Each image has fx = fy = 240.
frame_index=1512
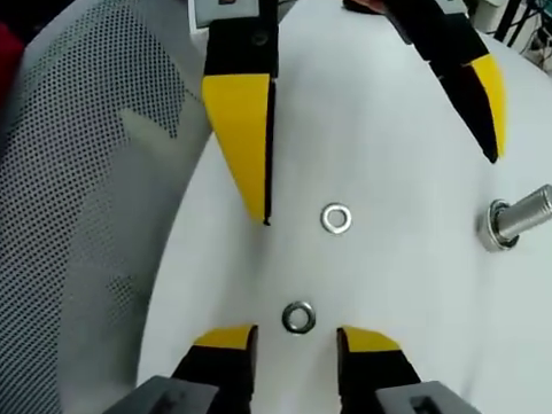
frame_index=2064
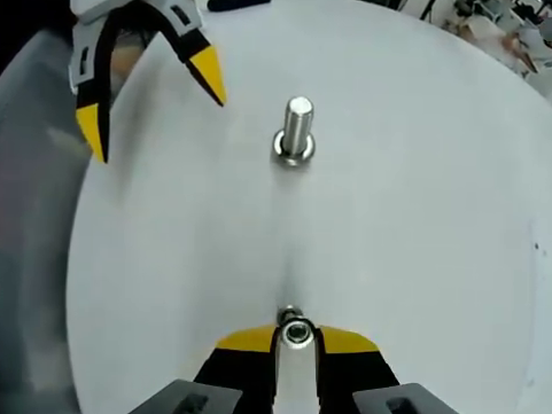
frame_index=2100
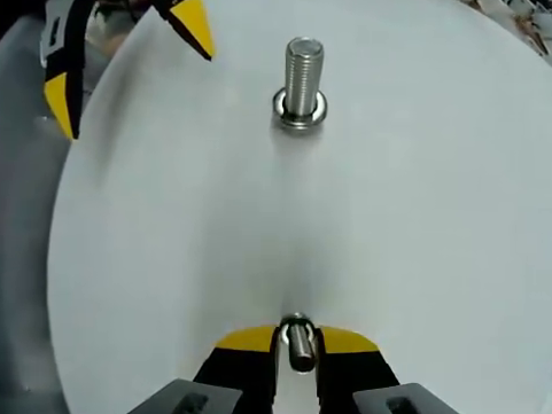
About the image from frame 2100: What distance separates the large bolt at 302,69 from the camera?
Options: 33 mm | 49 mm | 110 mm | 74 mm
110 mm
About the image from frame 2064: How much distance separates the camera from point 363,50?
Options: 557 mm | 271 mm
271 mm
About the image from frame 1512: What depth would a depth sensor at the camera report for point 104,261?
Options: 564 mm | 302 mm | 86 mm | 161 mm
161 mm
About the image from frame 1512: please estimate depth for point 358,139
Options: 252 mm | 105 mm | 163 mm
163 mm
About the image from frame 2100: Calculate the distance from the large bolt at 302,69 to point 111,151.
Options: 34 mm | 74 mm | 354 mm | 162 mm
162 mm
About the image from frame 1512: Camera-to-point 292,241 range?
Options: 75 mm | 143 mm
143 mm
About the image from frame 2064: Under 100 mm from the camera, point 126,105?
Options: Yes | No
No
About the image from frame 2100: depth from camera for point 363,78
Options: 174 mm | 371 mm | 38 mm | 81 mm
174 mm
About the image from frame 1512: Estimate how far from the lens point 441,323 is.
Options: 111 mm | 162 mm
111 mm
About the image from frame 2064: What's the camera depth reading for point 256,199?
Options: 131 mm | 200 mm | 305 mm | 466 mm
200 mm
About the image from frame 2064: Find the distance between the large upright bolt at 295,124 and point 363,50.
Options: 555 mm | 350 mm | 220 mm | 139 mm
220 mm
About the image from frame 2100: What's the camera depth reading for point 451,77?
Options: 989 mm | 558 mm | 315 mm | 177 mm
177 mm
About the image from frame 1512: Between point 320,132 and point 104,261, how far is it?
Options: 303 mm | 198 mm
198 mm
